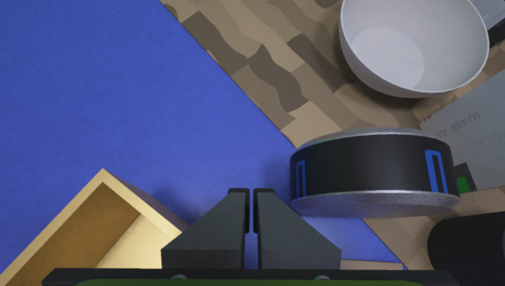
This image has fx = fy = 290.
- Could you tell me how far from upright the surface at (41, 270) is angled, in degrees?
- 0°
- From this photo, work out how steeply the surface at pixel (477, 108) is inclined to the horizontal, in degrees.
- 90°
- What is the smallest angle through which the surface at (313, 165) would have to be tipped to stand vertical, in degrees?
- 31°
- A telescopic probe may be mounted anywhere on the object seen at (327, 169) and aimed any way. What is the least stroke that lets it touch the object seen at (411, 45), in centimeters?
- 4.3 centimetres
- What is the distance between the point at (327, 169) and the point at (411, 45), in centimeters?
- 17.9 centimetres
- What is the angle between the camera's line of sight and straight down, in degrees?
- 19°
